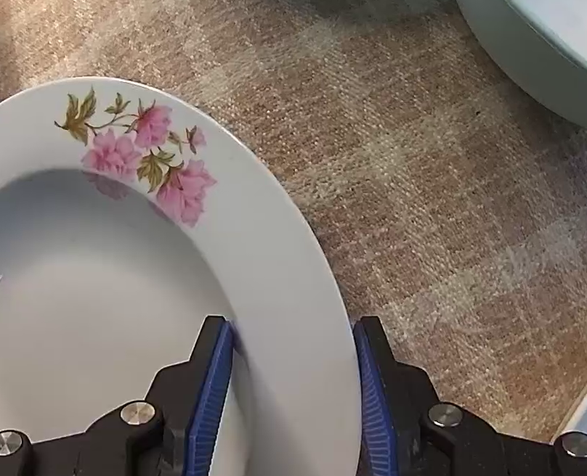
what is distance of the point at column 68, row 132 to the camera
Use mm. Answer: 133
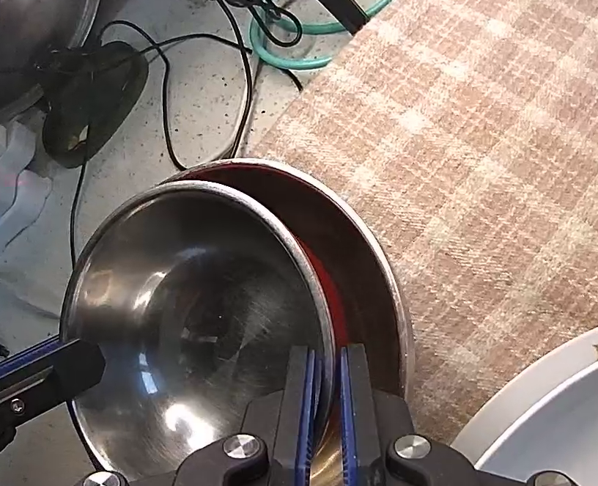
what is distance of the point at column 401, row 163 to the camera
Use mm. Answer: 219
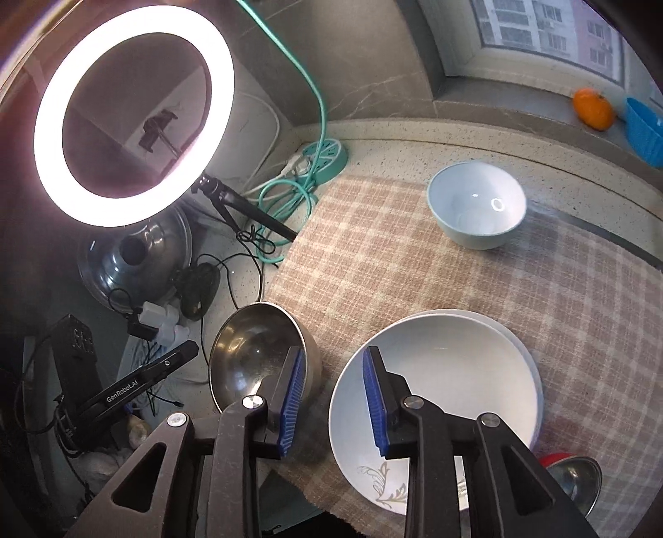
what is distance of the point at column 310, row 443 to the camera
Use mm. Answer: 265
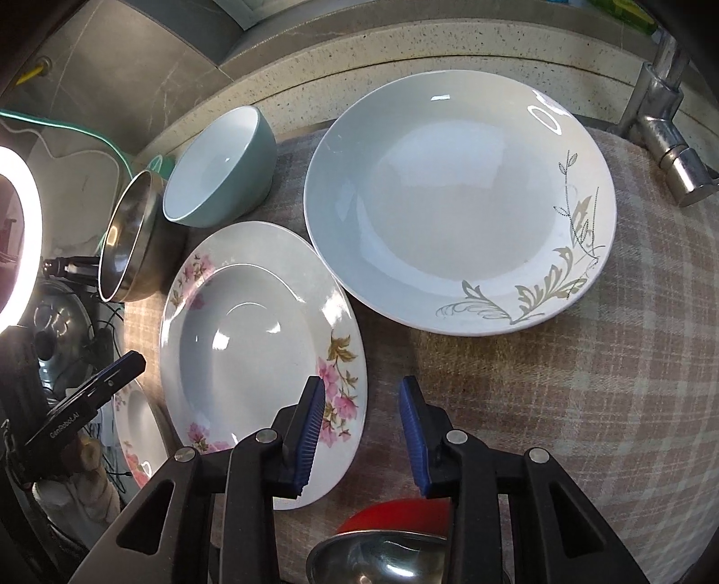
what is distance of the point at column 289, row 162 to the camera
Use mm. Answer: 208
